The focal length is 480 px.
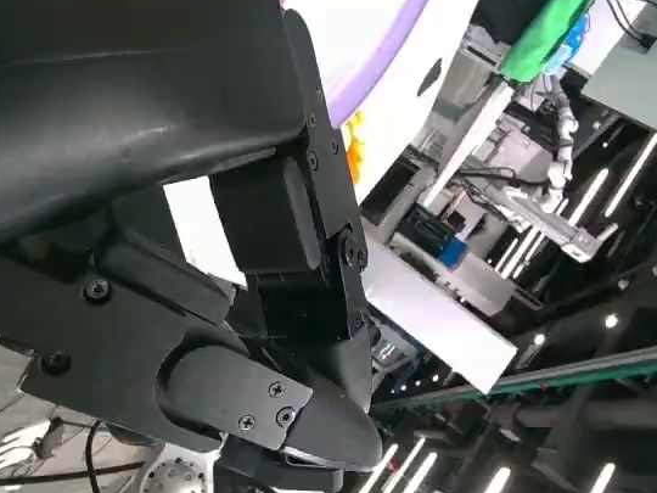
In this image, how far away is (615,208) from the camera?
4.921 metres

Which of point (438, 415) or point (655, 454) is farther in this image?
point (438, 415)

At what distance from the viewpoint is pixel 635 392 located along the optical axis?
3382 millimetres

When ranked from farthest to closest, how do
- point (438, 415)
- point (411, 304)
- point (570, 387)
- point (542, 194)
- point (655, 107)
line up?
point (438, 415), point (570, 387), point (411, 304), point (542, 194), point (655, 107)

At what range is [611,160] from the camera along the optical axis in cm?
534.5

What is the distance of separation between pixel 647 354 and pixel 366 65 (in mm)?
3589

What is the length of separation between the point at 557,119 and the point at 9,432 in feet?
8.074

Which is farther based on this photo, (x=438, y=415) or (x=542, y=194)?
(x=438, y=415)

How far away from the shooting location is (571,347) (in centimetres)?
436.1

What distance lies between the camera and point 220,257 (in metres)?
0.380

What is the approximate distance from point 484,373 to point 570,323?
85.43 inches

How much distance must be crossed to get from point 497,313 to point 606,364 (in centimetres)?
184.4

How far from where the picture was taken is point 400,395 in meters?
5.266

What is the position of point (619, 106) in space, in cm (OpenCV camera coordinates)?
(70.7, -34.1, 118.8)

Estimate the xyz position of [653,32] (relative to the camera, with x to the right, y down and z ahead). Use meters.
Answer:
(0.831, -0.549, 1.259)

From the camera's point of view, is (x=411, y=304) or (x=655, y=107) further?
(x=411, y=304)

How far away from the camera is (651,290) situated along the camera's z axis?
3.869m

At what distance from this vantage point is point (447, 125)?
129.8cm

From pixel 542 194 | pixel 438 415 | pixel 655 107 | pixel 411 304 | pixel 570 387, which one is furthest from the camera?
pixel 438 415

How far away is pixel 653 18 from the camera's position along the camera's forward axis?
1.273 meters

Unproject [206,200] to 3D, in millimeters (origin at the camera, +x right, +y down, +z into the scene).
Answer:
(-77, -29, 299)

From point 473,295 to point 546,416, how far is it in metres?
1.673

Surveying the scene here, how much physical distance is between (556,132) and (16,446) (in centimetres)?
247.7
